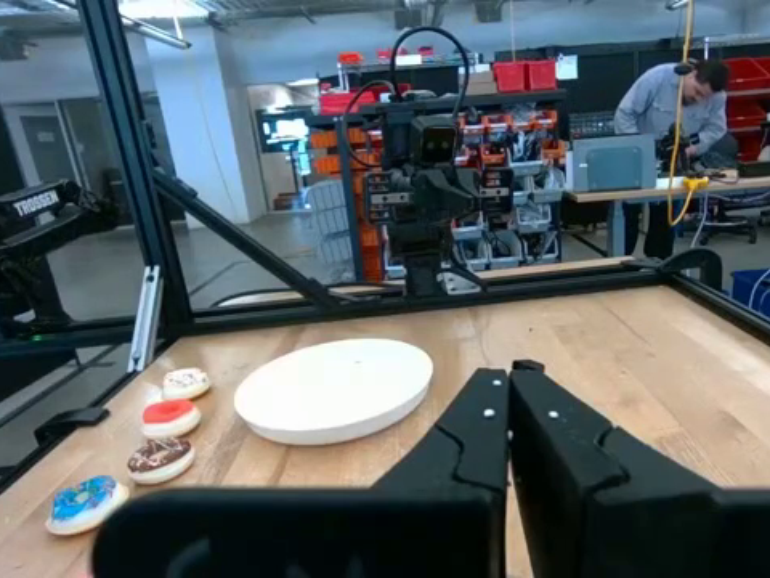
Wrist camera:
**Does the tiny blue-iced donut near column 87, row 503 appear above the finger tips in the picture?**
no

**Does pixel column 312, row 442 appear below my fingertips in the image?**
yes

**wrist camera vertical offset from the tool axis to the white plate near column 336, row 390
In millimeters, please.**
218 mm down

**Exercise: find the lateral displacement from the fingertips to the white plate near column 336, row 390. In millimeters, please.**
129 mm left

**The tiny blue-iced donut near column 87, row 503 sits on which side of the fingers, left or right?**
left

